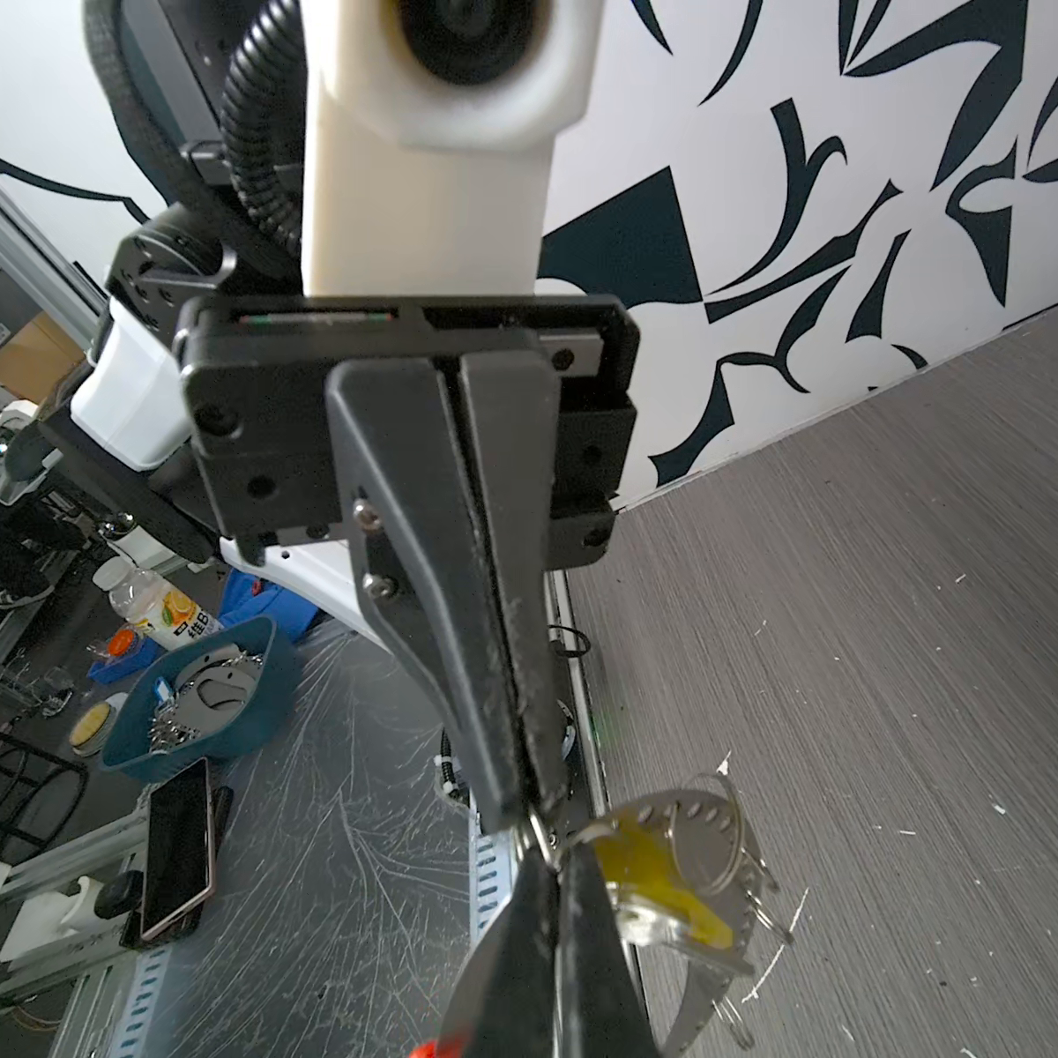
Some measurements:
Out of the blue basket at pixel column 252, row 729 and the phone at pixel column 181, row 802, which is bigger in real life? the blue basket
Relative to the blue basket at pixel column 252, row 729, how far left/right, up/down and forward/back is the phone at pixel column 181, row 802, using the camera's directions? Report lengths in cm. left 6.5 centimetres, down 6.8 centimetres, back 3.0 centimetres
